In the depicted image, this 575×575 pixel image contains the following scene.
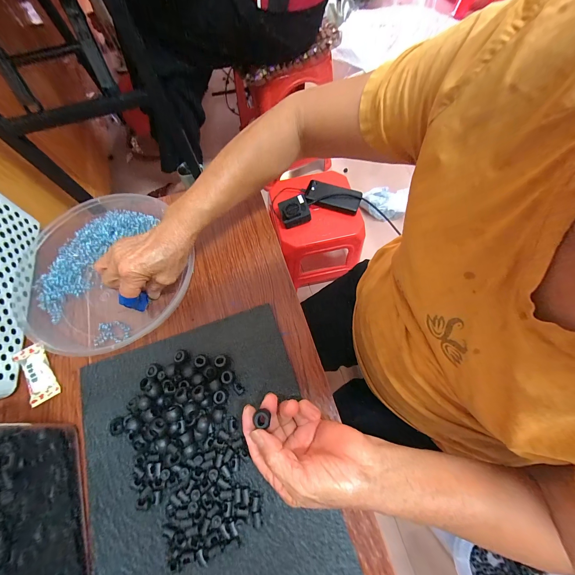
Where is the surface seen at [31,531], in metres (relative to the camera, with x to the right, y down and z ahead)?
(-0.220, 0.209, 0.213)

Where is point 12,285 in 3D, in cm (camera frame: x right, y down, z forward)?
(-36.6, -0.3, 33.1)

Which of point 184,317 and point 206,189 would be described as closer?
point 206,189

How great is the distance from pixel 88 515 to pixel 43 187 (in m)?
0.803

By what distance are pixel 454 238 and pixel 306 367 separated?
0.700 feet

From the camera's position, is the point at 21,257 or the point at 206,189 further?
the point at 21,257

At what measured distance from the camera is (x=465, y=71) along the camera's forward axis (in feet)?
0.553

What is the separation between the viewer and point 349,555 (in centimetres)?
24.0

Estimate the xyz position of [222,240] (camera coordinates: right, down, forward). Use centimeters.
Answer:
(-10.2, -7.3, 38.9)

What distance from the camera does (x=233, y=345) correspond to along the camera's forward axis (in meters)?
0.315

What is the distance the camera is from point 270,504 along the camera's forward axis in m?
0.257

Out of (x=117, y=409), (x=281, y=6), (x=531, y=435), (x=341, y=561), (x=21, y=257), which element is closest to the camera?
(x=531, y=435)

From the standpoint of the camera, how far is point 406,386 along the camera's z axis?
31.8 cm

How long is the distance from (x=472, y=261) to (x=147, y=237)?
33.6cm

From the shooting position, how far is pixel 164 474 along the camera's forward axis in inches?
10.38

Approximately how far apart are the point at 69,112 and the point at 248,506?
2.712ft

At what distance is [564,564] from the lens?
0.208 metres

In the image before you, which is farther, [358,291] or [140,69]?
[140,69]

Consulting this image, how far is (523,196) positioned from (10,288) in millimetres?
559

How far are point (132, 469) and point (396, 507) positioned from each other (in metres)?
0.266

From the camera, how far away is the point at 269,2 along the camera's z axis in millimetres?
572

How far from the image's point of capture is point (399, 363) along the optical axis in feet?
1.037

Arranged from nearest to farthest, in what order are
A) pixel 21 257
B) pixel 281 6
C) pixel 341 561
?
pixel 341 561 < pixel 21 257 < pixel 281 6
